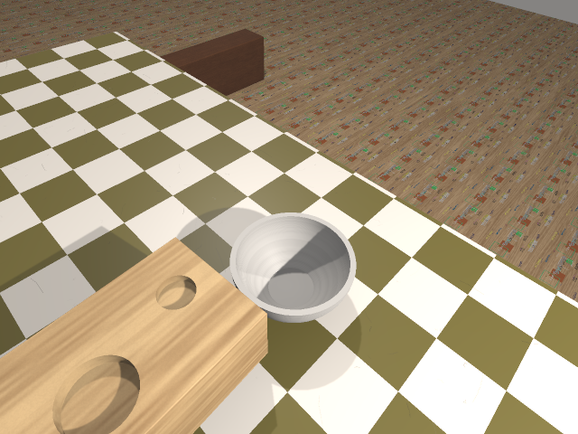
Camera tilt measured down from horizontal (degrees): 47
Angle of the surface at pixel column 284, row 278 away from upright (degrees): 90
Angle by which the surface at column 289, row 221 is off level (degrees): 83
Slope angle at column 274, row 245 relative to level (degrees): 53
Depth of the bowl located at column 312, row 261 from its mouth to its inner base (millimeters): 34
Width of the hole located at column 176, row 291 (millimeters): 22
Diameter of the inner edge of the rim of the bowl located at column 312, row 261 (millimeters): 74
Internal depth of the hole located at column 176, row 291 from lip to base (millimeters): 6
